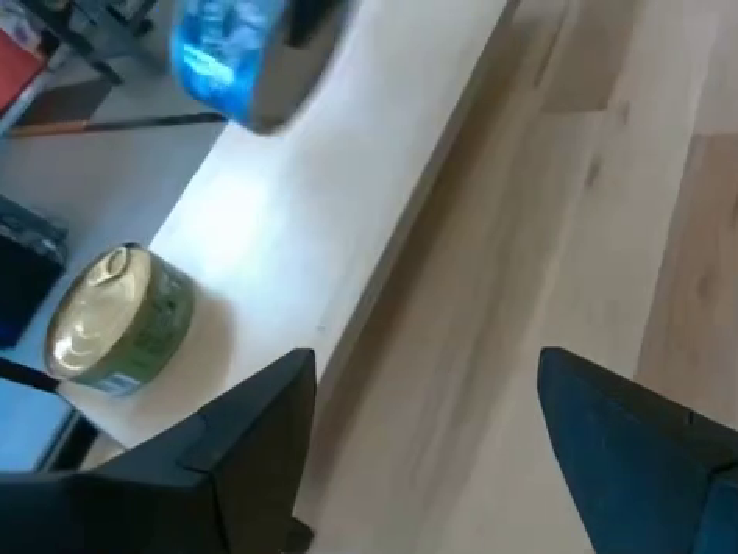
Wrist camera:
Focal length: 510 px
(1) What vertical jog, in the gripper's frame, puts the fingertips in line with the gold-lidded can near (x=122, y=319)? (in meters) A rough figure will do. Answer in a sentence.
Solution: The TCP, moving up or down in the tool frame to center on the gold-lidded can near (x=122, y=319), needs to go 0.05 meters down.
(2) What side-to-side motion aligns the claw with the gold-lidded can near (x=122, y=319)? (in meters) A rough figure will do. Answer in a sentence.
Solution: The left/right displacement of the gold-lidded can near (x=122, y=319) relative to the tool tip is 0.15 meters to the left.
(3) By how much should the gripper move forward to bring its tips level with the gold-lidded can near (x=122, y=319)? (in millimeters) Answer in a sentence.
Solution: Measured along the approach axis, the fingertips are short of the gold-lidded can near (x=122, y=319) by 149 millimeters.
